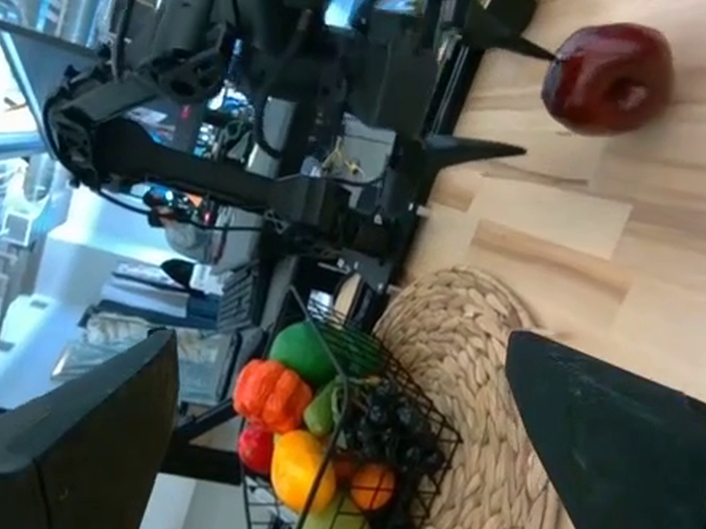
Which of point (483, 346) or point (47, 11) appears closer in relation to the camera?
point (483, 346)

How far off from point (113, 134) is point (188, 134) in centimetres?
48.8

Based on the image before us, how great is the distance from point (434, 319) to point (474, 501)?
0.186m

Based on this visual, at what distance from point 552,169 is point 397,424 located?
0.257 meters

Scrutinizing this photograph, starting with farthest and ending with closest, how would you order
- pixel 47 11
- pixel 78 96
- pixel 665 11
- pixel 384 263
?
pixel 47 11, pixel 384 263, pixel 78 96, pixel 665 11

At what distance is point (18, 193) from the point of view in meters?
4.343

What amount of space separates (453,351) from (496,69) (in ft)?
1.081

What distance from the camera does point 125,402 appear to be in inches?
2.97

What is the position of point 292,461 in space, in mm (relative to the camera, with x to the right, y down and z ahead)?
(-52, 167, 434)

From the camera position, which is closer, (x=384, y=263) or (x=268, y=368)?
(x=268, y=368)

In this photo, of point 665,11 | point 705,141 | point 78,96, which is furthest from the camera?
point 78,96

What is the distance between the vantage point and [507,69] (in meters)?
0.585

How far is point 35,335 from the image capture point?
4.693 m

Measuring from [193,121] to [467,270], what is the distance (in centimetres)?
68.8

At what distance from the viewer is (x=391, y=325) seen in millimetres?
645

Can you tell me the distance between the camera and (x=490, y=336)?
0.464 metres

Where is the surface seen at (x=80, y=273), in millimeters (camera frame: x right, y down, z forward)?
(-2702, 89, 4872)

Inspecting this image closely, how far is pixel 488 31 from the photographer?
1.146 feet

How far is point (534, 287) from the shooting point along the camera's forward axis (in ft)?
1.466

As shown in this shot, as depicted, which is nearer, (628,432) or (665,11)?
(628,432)

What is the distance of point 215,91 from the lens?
360 mm

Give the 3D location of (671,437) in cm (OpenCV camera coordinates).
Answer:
(4.1, 2.2, 7.0)

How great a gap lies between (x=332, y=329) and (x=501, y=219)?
7.82 inches
